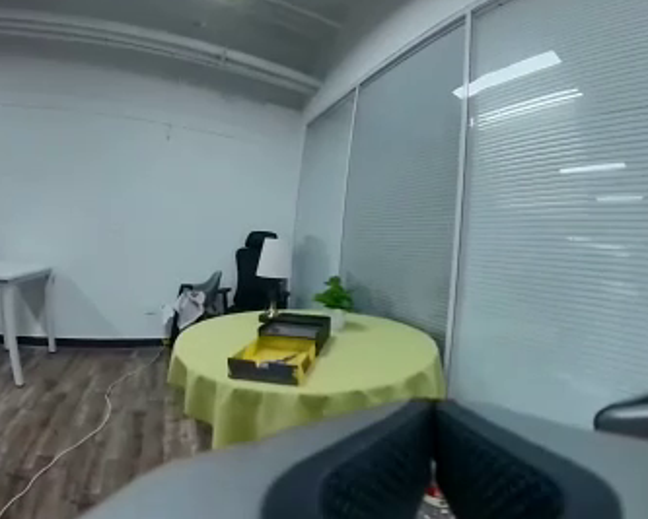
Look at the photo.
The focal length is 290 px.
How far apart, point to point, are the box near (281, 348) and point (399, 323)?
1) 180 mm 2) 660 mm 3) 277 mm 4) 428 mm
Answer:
2)
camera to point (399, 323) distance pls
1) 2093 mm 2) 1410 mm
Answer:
2)
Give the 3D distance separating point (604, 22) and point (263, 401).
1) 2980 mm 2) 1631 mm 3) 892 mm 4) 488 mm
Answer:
2)
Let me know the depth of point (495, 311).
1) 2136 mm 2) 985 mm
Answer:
2)
